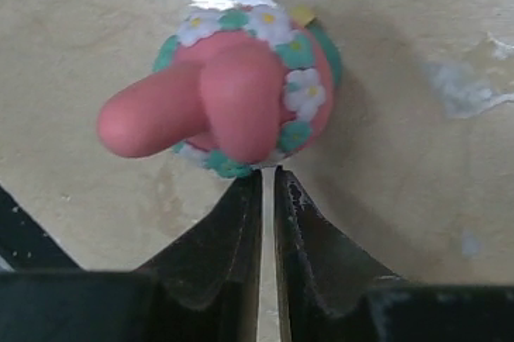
- the small rounded figurine depth (from camera): 4.3 inches
- required jaw opening for the small rounded figurine: 1.7 inches
